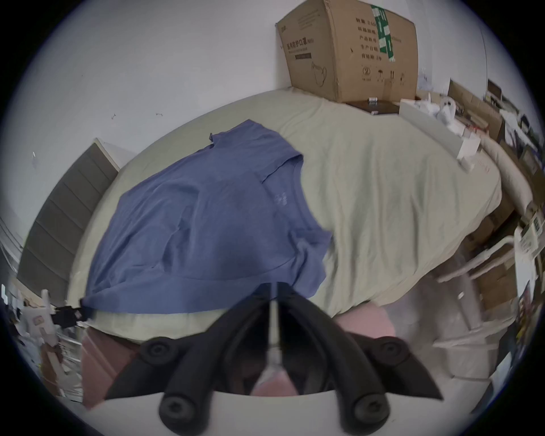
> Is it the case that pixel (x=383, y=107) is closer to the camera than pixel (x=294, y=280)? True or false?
False.
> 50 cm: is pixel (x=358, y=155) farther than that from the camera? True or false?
False.
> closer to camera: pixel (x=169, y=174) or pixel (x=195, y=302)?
pixel (x=195, y=302)
